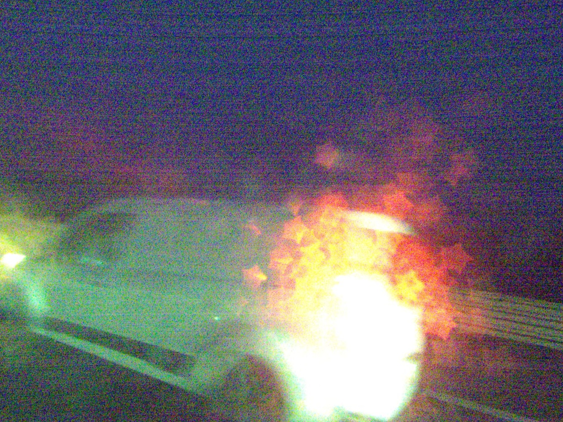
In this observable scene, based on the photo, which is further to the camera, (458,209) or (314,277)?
(314,277)

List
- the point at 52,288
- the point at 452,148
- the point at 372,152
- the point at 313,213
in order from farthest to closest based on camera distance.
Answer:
the point at 52,288 → the point at 313,213 → the point at 372,152 → the point at 452,148

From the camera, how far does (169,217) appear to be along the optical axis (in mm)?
3471

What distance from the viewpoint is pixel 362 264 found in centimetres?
262

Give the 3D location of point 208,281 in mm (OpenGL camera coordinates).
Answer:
(-557, -522, -3059)

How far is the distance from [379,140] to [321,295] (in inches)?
40.2

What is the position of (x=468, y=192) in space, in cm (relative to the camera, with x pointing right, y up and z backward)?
(105, 10, -244)

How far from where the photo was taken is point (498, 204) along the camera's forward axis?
245 centimetres

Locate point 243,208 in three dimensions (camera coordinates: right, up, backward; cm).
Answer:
(-30, 2, -319)

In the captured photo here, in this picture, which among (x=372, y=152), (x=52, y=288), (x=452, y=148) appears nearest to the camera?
(x=452, y=148)

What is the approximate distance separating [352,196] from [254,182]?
2.45 feet

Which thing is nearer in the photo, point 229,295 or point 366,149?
point 366,149

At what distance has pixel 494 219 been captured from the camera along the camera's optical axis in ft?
8.88

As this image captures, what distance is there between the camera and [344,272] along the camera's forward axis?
266cm

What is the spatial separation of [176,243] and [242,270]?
2.08ft

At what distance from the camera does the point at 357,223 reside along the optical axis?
2.77 m

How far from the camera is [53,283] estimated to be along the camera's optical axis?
3.80 metres

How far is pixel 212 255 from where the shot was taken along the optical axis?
3153 mm

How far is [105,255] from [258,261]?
1.64 m

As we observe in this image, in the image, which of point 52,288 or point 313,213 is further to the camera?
point 52,288

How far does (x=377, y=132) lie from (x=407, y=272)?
0.86 meters

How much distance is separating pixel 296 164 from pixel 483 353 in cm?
652

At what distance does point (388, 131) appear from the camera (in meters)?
2.60
